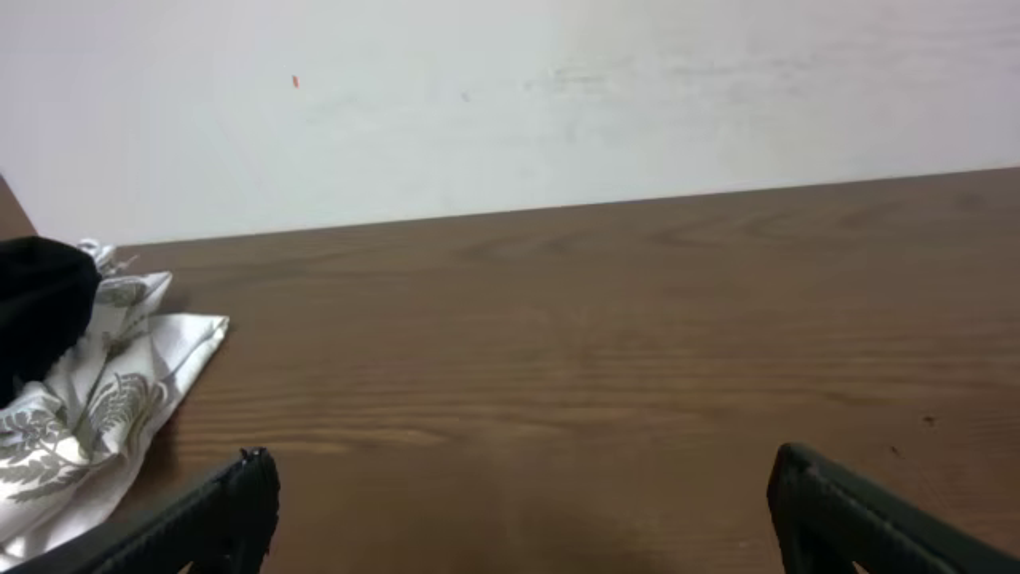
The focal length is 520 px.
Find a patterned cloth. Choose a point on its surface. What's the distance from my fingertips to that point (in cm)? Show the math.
Where the fingertips would meet: pixel (509, 471), depth ≈ 9.5 cm
Patterned cloth: pixel (96, 397), depth ≈ 33.0 cm
Ahead = object depth − fingertip depth = 33.0 − 9.5 = 23.5 cm
Right of the fingertips ≈ -26.9 cm
Down from the fingertips ≈ 3.7 cm
Total distance = √(ahead² + right² + down²) = √(23.5² + (-26.9)² + 3.7²) = 35.9 cm
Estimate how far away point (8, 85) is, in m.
0.534
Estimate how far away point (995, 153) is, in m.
0.580
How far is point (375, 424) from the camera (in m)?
0.338
